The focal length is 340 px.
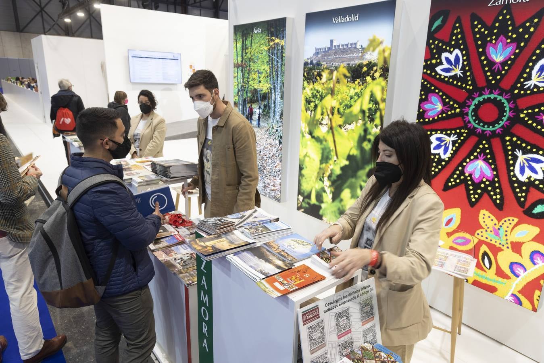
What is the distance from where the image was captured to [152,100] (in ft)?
12.9

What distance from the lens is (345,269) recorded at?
1.16m

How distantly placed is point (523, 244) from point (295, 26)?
289cm

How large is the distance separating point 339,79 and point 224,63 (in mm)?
7355

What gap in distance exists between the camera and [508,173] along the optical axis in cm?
232

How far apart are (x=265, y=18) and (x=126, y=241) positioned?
134 inches

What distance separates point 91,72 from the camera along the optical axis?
39.8ft

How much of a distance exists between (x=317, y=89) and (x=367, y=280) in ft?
8.18

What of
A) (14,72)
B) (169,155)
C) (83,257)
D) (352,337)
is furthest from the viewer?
(14,72)

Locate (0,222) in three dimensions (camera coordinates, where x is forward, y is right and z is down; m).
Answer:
(1.94, -1.56, 0.23)

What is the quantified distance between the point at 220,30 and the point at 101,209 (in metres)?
9.14

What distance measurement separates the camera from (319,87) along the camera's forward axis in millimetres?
3379

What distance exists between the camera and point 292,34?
3686mm

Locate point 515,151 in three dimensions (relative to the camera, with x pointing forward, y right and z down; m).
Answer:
(2.27, 1.63, -0.20)

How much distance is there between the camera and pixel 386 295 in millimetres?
1373

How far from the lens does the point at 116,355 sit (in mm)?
1891

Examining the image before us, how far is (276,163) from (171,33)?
6.46 metres

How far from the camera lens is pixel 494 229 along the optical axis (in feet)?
8.05

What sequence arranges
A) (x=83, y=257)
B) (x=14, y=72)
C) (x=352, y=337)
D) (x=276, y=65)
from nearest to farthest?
(x=352, y=337), (x=83, y=257), (x=276, y=65), (x=14, y=72)

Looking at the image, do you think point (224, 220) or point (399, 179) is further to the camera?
point (224, 220)

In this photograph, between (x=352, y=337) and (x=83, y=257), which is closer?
(x=352, y=337)

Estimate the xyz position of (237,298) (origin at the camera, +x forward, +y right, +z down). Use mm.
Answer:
(1433, -147, 496)
